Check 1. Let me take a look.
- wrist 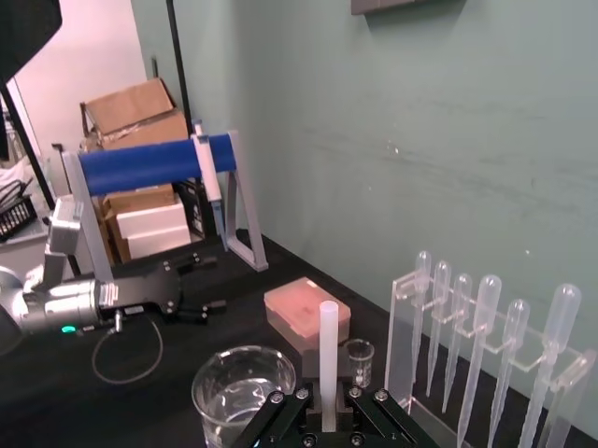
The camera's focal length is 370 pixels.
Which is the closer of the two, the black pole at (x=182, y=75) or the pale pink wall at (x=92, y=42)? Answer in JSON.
{"value": "black pole"}
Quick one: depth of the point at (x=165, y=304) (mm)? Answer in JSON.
{"value_mm": 459}
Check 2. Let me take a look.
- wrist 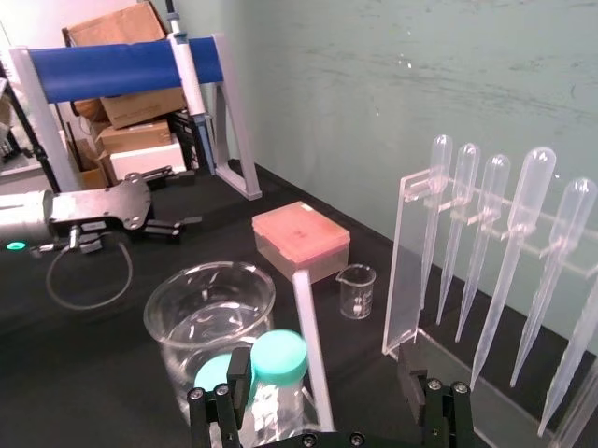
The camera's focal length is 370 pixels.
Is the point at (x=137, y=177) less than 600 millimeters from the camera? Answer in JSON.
{"value": true}
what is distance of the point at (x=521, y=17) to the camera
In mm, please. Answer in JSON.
{"value_mm": 548}
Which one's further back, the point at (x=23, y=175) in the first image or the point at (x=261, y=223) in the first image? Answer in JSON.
{"value": "point at (x=261, y=223) in the first image"}
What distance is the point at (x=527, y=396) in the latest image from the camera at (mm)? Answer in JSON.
{"value_mm": 322}
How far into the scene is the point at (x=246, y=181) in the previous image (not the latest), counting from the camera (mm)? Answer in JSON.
{"value_mm": 732}
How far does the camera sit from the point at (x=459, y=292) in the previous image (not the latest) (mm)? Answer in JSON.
{"value_mm": 305}
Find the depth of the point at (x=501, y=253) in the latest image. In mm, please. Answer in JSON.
{"value_mm": 664}
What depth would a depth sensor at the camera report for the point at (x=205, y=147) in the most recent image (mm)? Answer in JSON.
{"value_mm": 630}
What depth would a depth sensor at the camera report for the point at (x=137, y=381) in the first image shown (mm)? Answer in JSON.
{"value_mm": 501}
